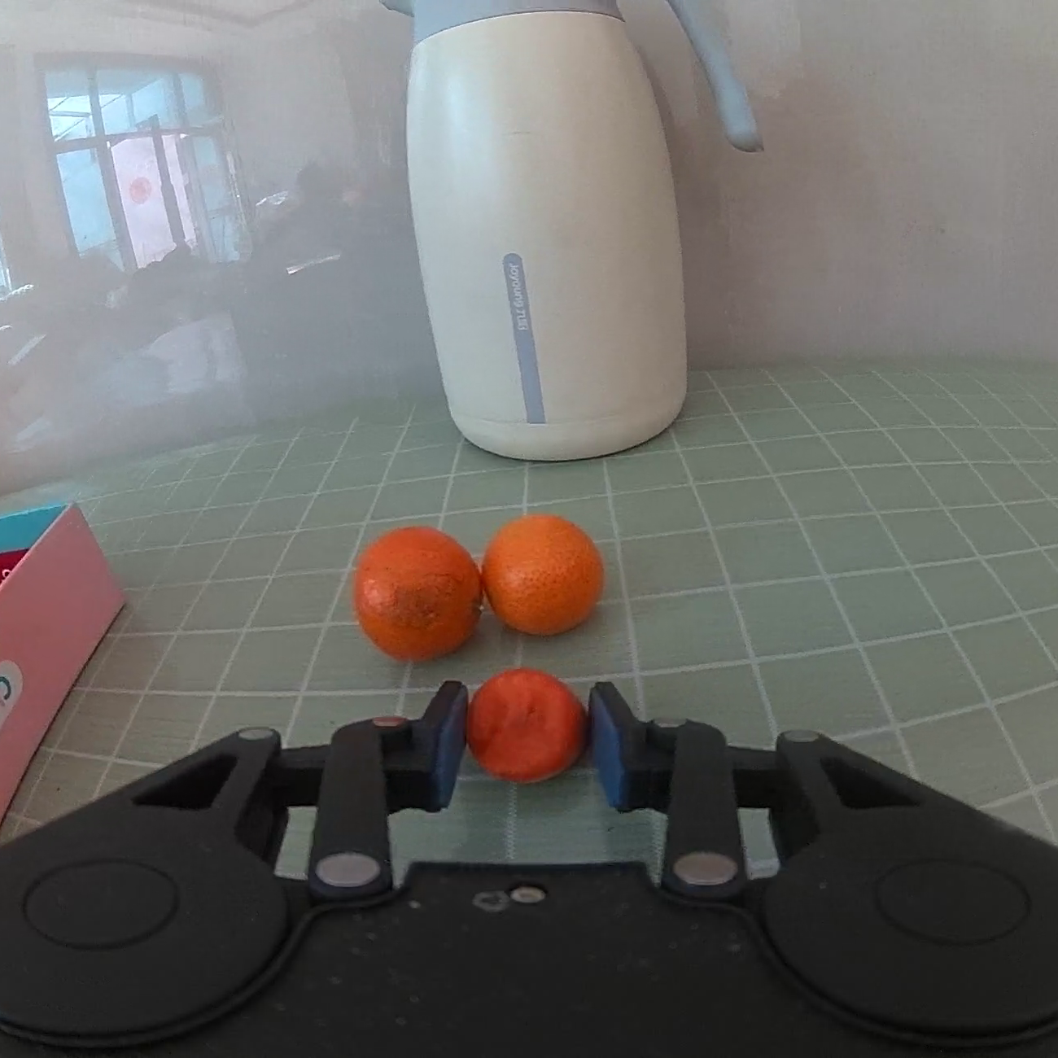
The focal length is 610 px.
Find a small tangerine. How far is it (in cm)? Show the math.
Position in the image: (525, 725)
Endpoints: (527, 668), (527, 783)
Size in pixels = 783 − 668 = 115 px
Real size ≈ 2.5 cm
Depth = focal length × real size / size in pixels = 610 × 2.5 / 115 = 13.3 cm
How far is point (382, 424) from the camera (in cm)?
35.4
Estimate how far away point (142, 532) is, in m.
0.296
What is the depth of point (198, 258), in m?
0.336
